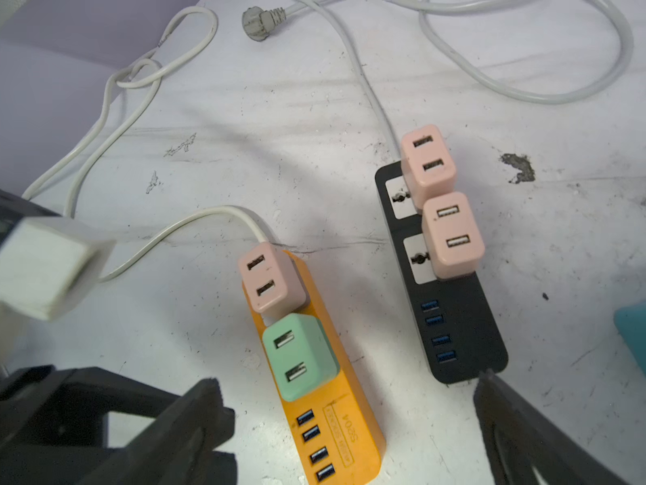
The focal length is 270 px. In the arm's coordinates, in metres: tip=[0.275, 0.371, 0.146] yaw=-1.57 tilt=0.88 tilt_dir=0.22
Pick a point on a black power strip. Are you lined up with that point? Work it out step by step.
Black power strip: at (461, 327)
Going straight down, the gripper lands at: (382, 369)
Gap right in the picture ≈ 0.057 m
Gap up in the picture ≈ 0.025 m
Picture right, in the arm's axes = (cos(yaw), sin(yaw)) = (cos(-1.57), sin(-1.57)) = (0.001, -1.000)
Picture up, in the arm's axes = (-sin(yaw), cos(yaw)) = (1.000, 0.001)
Move = gap right × picture right + gap up × picture up = 0.057 × (0.001, -1.000) + 0.025 × (1.000, 0.001) = (0.025, -0.057) m
Goal = tip + move = (0.275, 0.371) + (0.025, -0.057) = (0.300, 0.314) m
Distance to move = √(0.025² + (-0.057)²) = 0.062 m
Lined up (within 0.02 m)? 0.062 ≥ 0.02, so no
